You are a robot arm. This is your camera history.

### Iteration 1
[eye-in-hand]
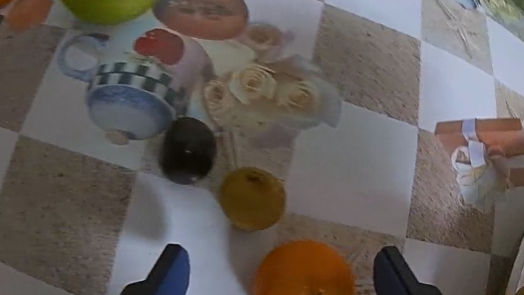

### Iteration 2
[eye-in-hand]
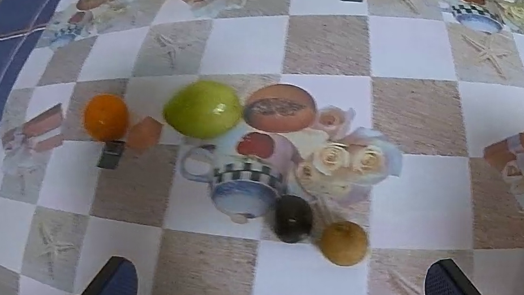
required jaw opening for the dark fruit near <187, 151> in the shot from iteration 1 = 2.2 centimeters
